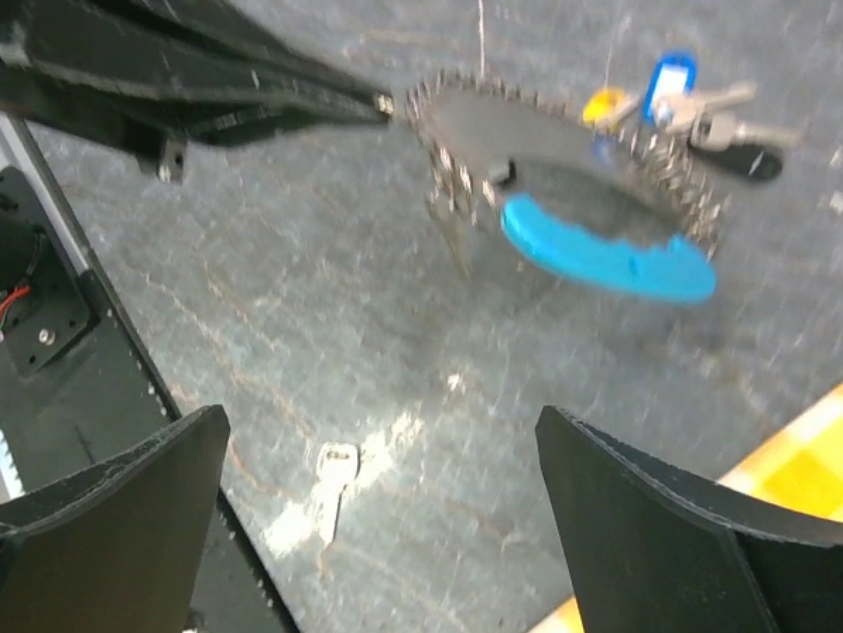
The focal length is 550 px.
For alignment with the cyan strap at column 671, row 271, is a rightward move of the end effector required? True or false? true
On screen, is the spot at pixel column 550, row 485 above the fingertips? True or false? false
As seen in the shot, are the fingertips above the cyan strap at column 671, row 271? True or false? false
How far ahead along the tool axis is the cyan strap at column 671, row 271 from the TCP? 9.0 cm
